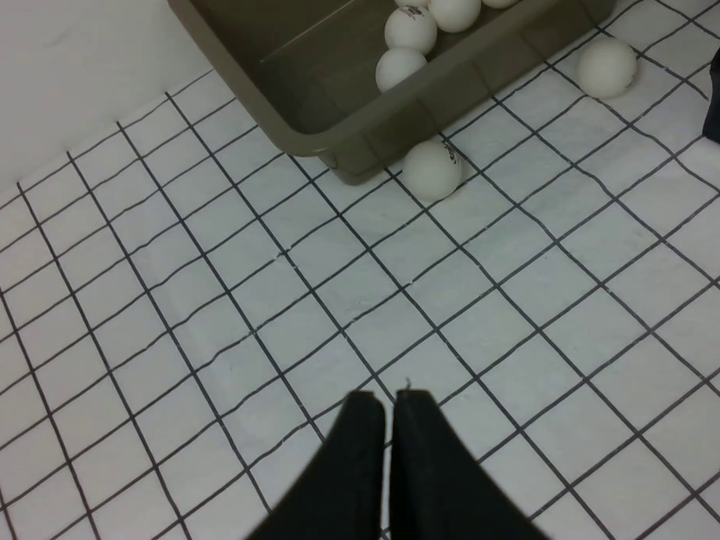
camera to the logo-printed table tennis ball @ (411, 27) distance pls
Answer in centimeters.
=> 51.0cm
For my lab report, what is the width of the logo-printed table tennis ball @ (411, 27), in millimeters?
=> 38mm
